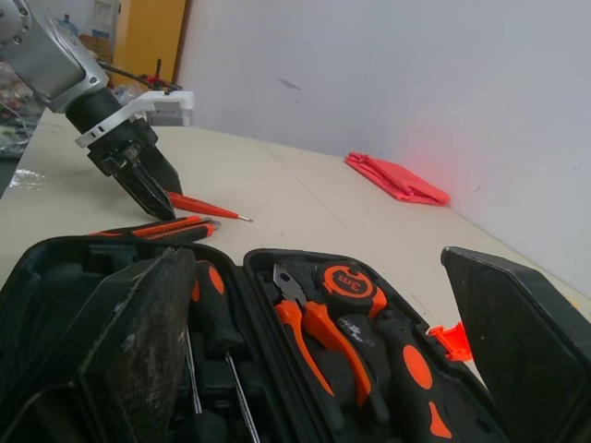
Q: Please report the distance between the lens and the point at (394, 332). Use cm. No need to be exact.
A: 28
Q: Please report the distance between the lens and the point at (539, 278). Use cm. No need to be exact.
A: 7
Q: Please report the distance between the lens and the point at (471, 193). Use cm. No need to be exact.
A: 79
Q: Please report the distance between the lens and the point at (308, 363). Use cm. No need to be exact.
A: 23
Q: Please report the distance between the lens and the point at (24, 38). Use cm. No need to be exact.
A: 29
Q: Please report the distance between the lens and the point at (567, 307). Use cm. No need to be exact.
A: 6
